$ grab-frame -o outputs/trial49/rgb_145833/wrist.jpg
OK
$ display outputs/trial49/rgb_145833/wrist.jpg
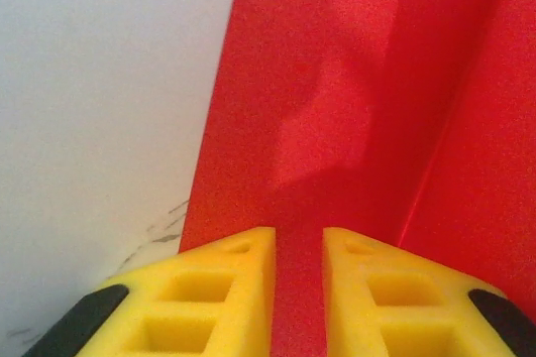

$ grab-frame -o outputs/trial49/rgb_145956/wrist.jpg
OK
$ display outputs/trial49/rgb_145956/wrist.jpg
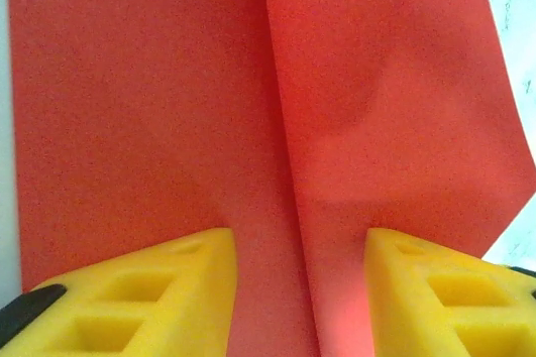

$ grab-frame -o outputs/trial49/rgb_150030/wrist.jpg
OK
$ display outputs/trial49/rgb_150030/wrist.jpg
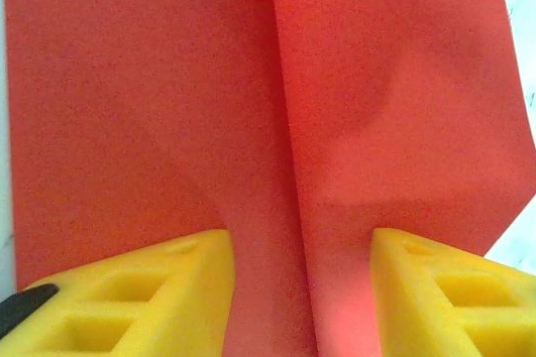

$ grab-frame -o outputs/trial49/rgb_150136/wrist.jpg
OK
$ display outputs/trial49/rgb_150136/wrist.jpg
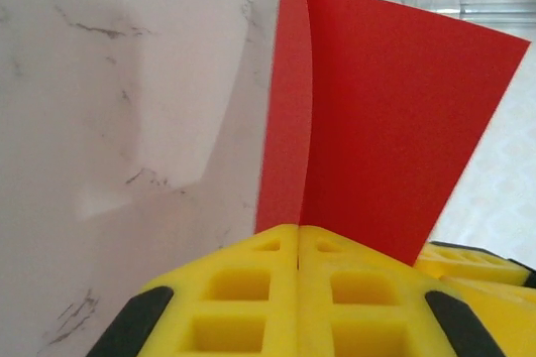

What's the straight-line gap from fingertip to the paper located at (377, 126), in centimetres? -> 3.9 cm
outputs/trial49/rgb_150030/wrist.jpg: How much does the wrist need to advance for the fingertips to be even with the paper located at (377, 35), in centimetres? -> 1.5 cm
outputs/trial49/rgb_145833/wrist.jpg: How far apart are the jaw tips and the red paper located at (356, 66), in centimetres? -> 4.5 cm
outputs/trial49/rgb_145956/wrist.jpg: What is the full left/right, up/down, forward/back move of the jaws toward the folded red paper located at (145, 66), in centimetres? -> Left by 2.5 cm, up by 4.9 cm and back by 0.7 cm
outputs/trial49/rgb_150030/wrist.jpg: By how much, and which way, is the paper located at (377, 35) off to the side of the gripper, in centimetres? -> Right by 1.6 cm
